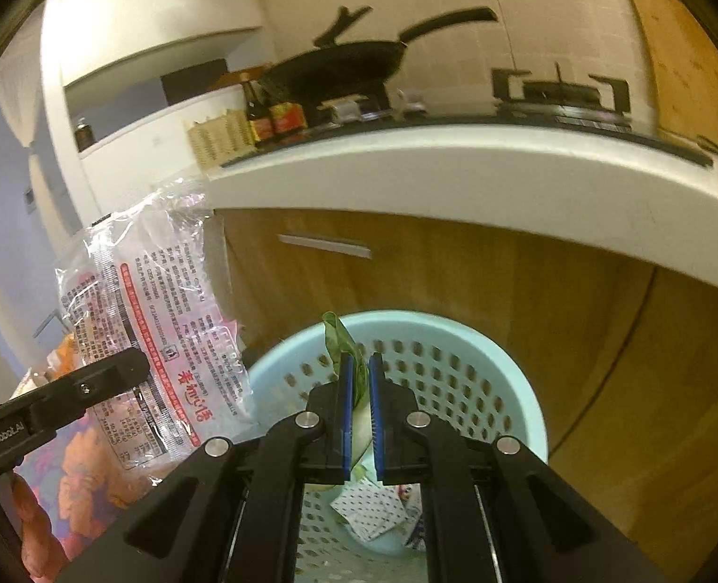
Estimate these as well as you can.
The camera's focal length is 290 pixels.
Operator: please estimate depth for point <484, 334>
Measure in m.
Robot: 0.242
Operator: Work out how far point <459, 279> is from the camera's viewpoint. Measure in m.
Robot: 0.225
Operator: Of the basket @ <495, 366> and point <387, 323>, which is a longer way from the camera?
Robot: point <387, 323>
Operator: How far away from the viewer does point <158, 382> sit (m)?
Robot: 0.119
Operator: Please determine how far apart the basket @ <495, 366> and point <158, 382> are. Measure in m.
Robot: 0.229
